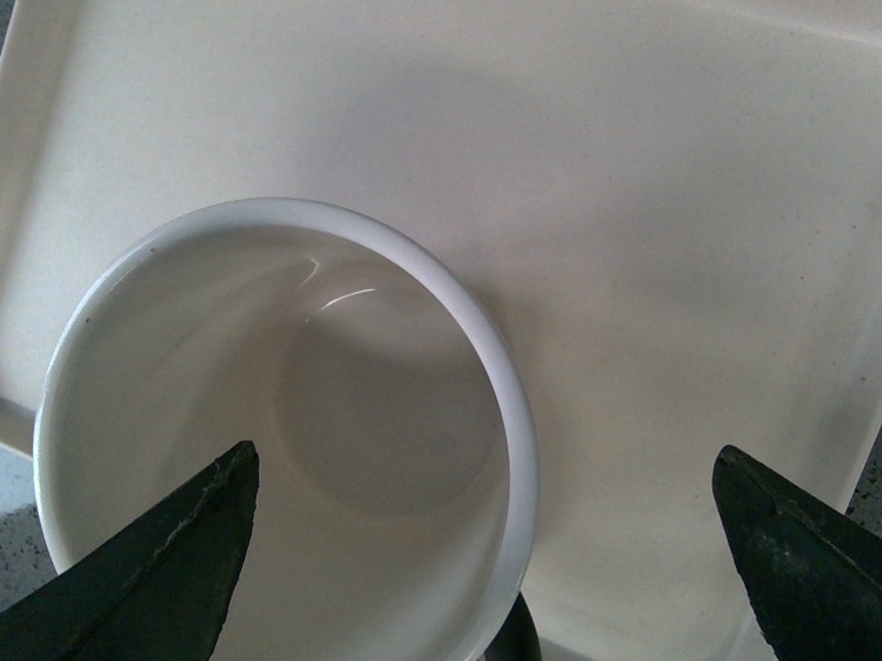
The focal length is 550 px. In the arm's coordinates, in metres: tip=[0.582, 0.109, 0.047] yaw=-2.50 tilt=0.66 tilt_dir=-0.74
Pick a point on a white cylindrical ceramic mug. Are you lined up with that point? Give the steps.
White cylindrical ceramic mug: at (292, 327)
Going straight down, the gripper lands at: (497, 437)
Gap right in the image ≈ -0.068 m
Gap up in the image ≈ 0.034 m
Image right, in the arm's axes = (cos(yaw), sin(yaw)) = (cos(-2.50), sin(-2.50)) = (-0.801, -0.598)
Image up, in the arm's axes = (-sin(yaw), cos(yaw)) = (0.598, -0.801)
Move = gap right × image right + gap up × image up = -0.068 × (-0.801, -0.598) + 0.034 × (0.598, -0.801) = (0.075, 0.013) m
Goal = tip + move = (0.582, 0.109) + (0.075, 0.013) = (0.657, 0.122) m
Length of the move = √(0.075² + 0.013²) = 0.076 m
Lined up (within 0.02 m)? 0.076 ≥ 0.02, so no
